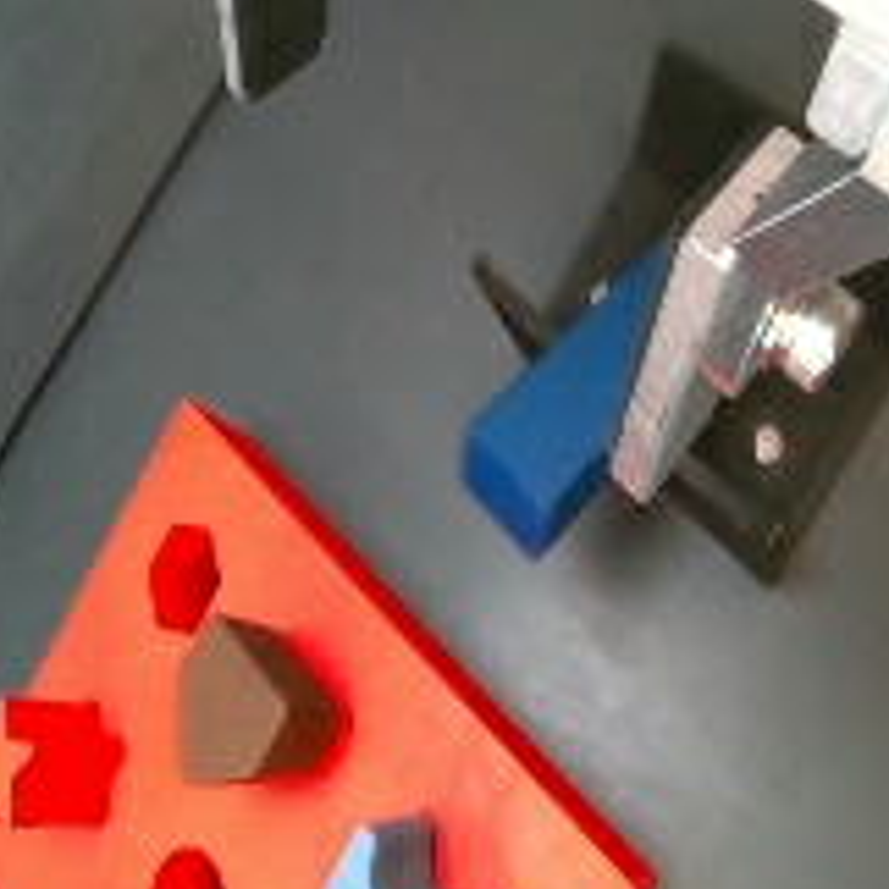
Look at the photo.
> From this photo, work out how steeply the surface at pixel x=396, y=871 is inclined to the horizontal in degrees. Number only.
87
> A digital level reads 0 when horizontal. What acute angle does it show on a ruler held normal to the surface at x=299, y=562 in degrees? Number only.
89
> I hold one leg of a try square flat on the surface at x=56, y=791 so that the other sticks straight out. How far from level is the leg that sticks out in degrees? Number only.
4
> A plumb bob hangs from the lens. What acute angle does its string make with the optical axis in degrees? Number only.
23
